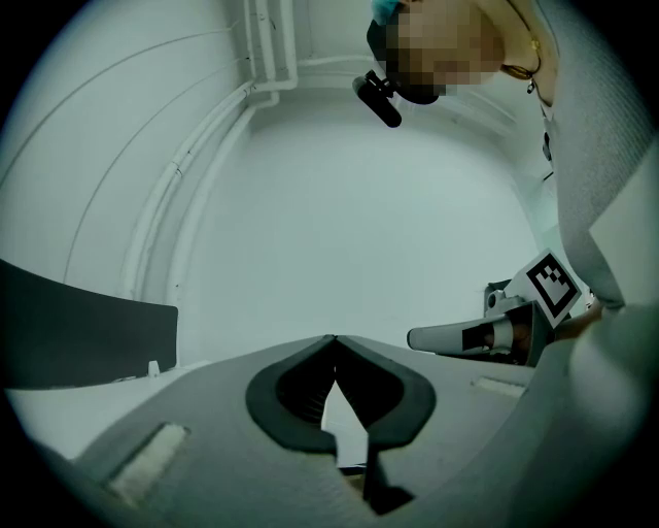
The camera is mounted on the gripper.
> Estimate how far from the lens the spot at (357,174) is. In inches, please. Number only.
39.4
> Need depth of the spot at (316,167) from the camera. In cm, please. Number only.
101.3
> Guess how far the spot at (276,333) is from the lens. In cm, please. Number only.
67.9
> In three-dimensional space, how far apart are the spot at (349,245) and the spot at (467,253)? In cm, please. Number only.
83.1
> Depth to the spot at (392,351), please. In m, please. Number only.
0.074
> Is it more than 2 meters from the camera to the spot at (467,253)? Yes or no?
no
